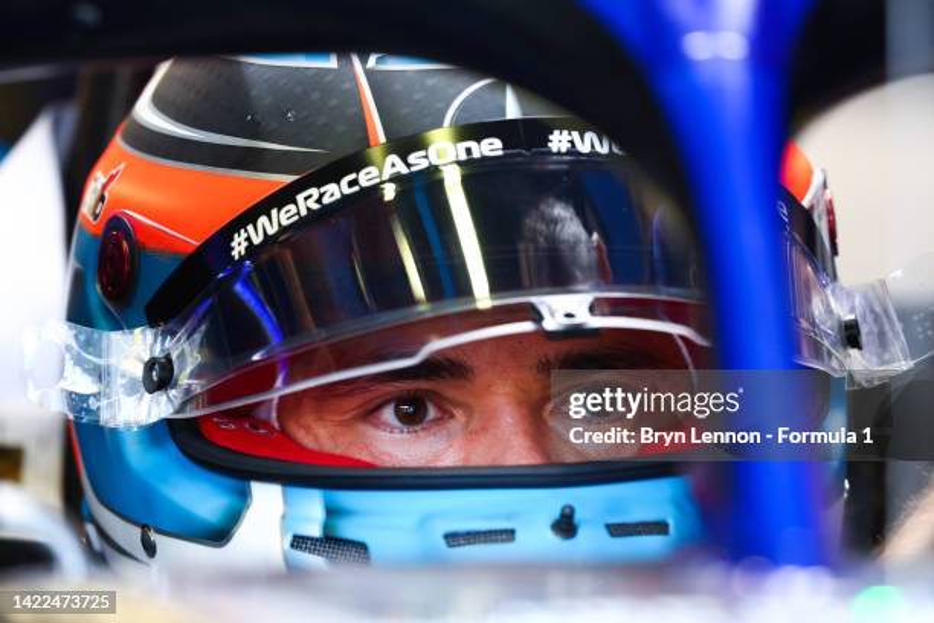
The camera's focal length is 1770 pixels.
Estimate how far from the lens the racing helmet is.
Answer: 558 mm
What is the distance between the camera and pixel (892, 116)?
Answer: 610 mm
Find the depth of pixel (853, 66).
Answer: 533 mm
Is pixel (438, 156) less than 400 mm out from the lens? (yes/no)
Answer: No
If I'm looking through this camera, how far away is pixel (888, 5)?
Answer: 524 mm
